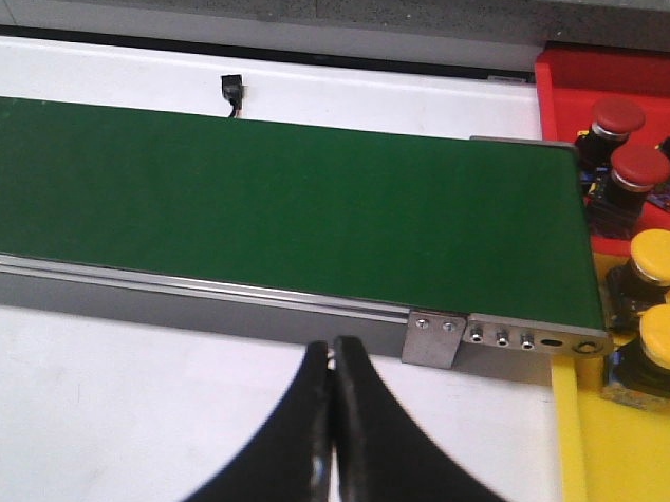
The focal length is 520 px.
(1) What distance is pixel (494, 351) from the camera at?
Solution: I'd estimate 36.0 cm.
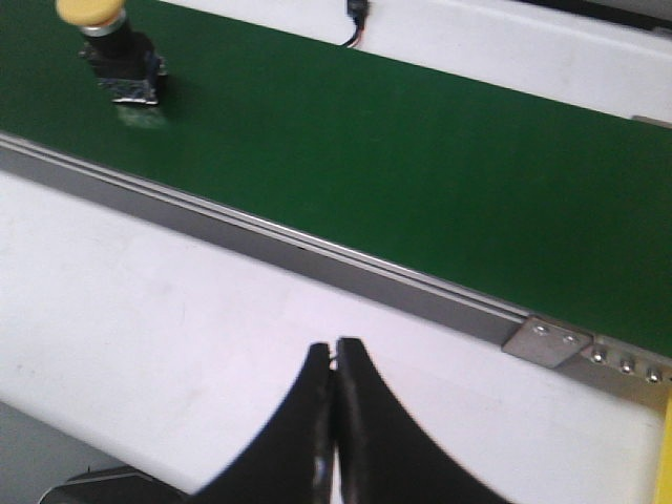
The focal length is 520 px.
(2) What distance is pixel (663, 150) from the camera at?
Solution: I'd estimate 31.9 cm.
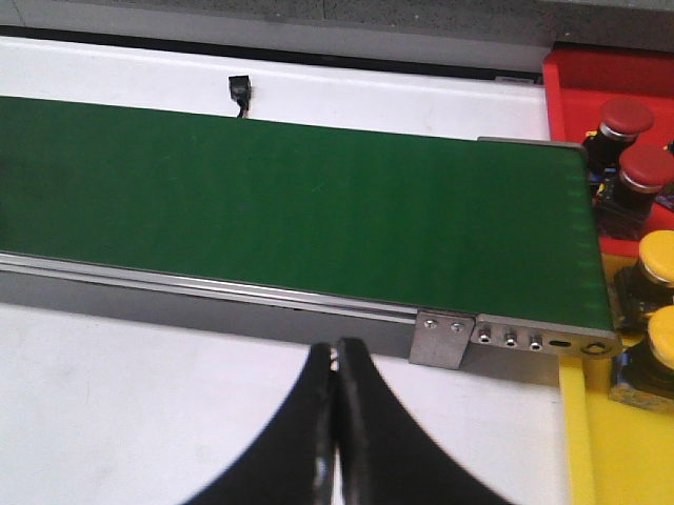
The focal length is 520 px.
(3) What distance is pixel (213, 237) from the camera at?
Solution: I'd estimate 33.7 cm.
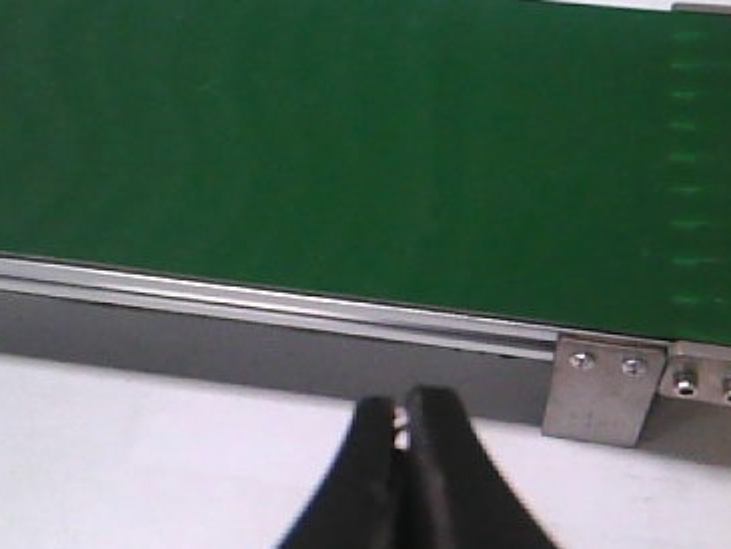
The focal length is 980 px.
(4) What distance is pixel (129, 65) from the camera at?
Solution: I'd estimate 37.2 cm.
